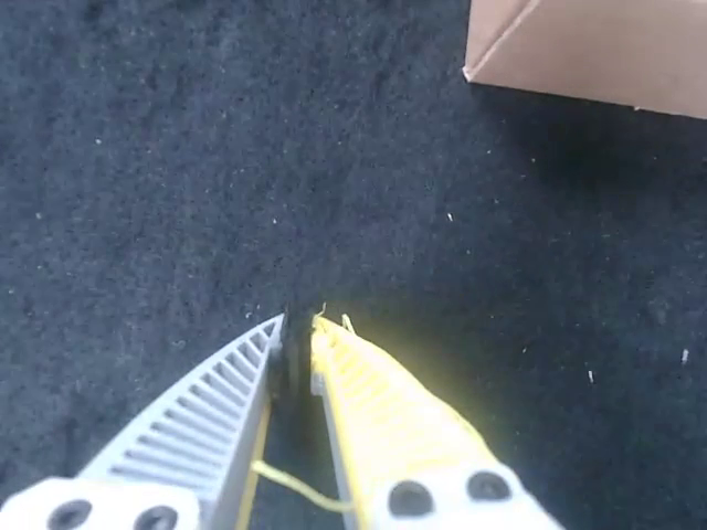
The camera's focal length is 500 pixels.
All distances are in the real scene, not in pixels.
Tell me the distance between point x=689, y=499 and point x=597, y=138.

~4.0 inches

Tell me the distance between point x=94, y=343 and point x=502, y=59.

~5.0 inches

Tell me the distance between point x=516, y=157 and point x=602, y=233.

~1.2 inches

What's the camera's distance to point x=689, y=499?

~5.4 inches

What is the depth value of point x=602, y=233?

~5.4 inches

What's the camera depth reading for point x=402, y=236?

~5.3 inches

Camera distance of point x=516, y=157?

~5.4 inches

